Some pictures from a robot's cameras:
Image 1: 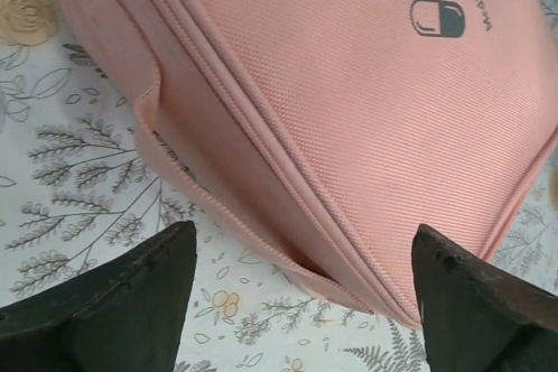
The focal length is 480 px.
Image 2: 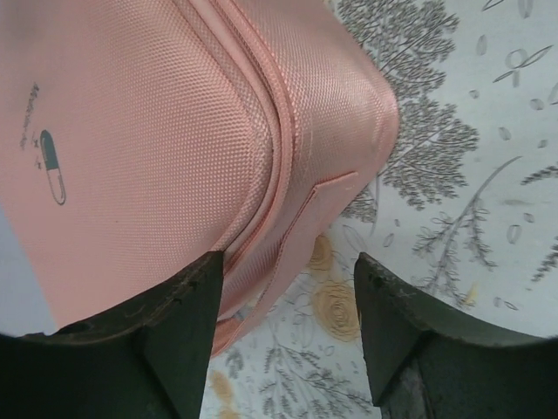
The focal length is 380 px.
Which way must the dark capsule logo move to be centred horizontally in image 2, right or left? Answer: Right.
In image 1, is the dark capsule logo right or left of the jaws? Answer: Right.
